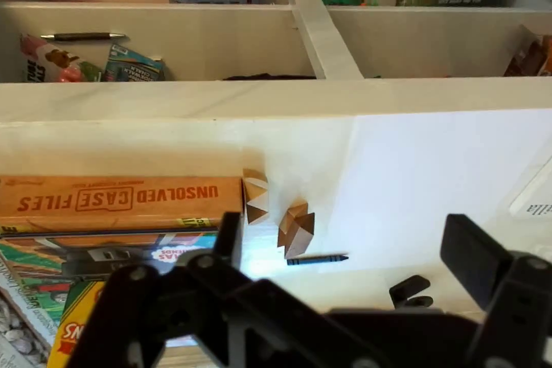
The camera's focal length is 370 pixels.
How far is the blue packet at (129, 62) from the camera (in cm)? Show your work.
Actual size ≈ 9.2 cm
Opposite edges: (107, 62), (161, 62)
Size in pixels = 161 - 107 = 54 px
Depth = focal length × actual size / size in pixels = 370 × 9.2 / 54 = 63.0 cm
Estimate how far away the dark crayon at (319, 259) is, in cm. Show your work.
Actual size ≈ 8.6 cm
Opposite edges: (286, 262), (348, 257)
Size in pixels = √((348 - 286)² + (262 - 257)²) = 62 px
Depth = focal length × actual size / size in pixels = 370 × 8.6 / 62 = 51.3 cm
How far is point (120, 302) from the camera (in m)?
0.095
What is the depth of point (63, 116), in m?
0.318
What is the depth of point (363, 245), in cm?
50.4
